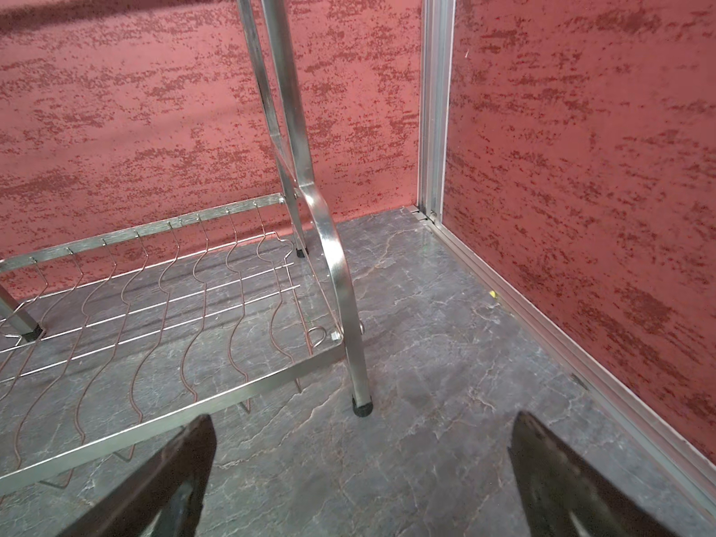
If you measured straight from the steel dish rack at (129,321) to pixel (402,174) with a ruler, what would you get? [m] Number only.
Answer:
0.434
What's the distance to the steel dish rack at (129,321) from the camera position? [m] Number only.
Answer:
0.348
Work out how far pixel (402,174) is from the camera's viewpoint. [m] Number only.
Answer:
0.516
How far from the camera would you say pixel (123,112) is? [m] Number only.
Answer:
0.358
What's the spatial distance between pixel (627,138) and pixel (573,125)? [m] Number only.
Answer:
0.049
